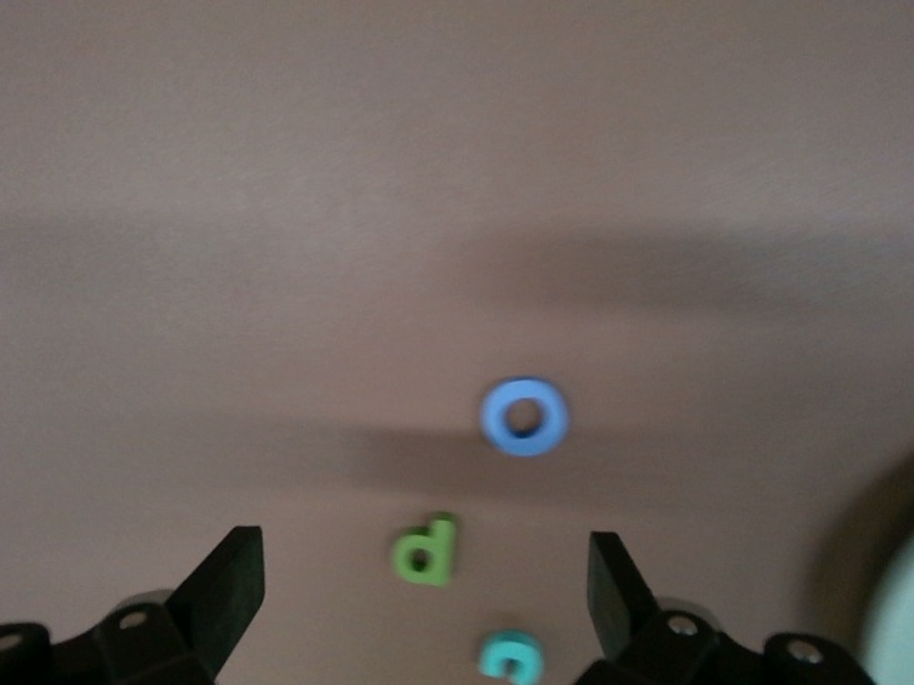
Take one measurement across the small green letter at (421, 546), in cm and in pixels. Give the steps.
Actual size ~ 2.6 cm
Opposite edges: (396, 543), (452, 551)
Size in the image = sqrt((452 - 396)**2 + (551 - 543)**2) = 57 px
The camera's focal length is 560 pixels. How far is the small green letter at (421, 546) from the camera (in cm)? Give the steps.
Depth = focal length * actual size / size in the image = 560 * 2.6 / 57 = 25.5 cm
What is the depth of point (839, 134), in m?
0.209
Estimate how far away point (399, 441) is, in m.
0.244
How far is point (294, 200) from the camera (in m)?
0.227
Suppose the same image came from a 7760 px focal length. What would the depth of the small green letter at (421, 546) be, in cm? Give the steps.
Depth = focal length * actual size / size in the image = 7760 * 2.6 / 57 = 354.0 cm
